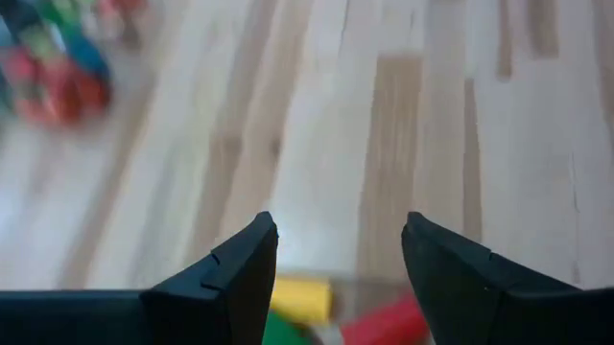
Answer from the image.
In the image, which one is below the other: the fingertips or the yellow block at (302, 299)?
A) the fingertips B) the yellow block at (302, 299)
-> B
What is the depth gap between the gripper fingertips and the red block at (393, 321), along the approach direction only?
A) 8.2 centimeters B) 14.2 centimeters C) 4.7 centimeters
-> A
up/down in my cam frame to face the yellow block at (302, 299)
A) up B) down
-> B
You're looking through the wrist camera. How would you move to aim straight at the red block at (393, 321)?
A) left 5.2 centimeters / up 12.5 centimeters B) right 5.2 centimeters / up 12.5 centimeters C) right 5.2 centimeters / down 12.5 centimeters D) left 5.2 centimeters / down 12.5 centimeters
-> C
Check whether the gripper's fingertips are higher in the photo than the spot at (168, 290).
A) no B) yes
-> B
